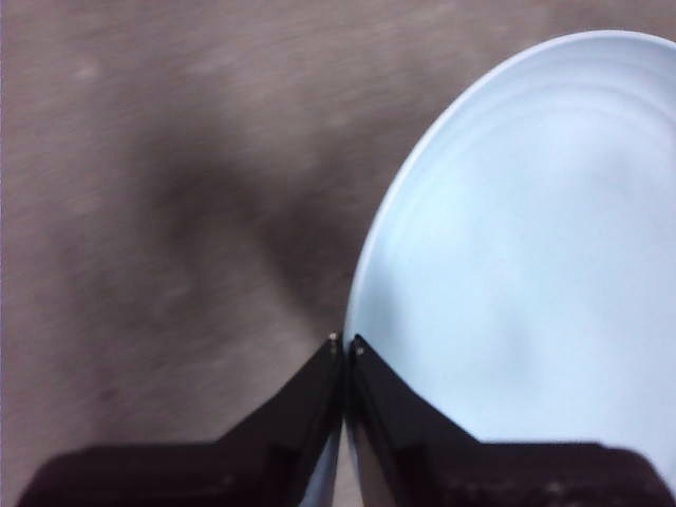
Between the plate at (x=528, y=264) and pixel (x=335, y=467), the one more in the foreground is pixel (x=335, y=467).
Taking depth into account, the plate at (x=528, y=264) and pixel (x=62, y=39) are 32.5 cm apart.
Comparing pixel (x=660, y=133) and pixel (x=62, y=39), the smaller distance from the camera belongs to pixel (x=660, y=133).
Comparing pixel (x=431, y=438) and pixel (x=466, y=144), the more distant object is pixel (x=466, y=144).
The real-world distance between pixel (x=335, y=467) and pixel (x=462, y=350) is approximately 6.9 cm.
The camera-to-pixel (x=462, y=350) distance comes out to 16.7 cm.
